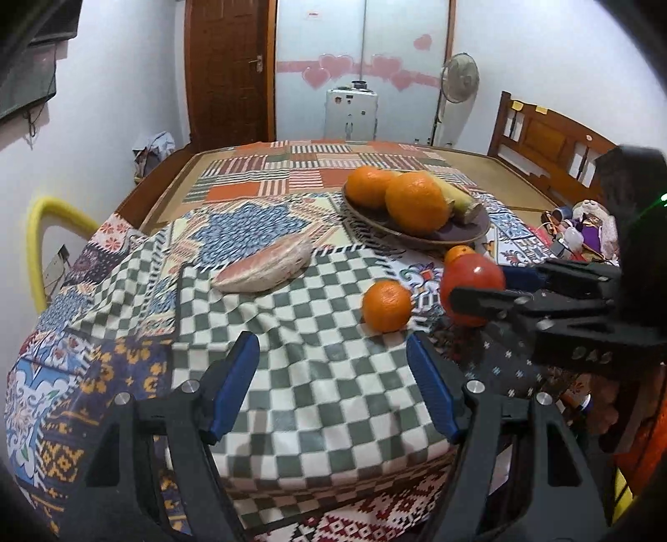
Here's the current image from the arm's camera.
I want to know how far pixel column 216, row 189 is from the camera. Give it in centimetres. Maybe 78.4 centimetres.
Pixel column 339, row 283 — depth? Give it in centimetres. I'd estimate 22.3 centimetres.
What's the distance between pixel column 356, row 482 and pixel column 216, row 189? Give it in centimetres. The distance is about 88.7 centimetres.
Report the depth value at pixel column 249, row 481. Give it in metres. The depth is 0.101 metres.
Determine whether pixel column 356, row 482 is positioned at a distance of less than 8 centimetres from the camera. no
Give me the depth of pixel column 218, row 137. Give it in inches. Somewhere near 89.9 inches.
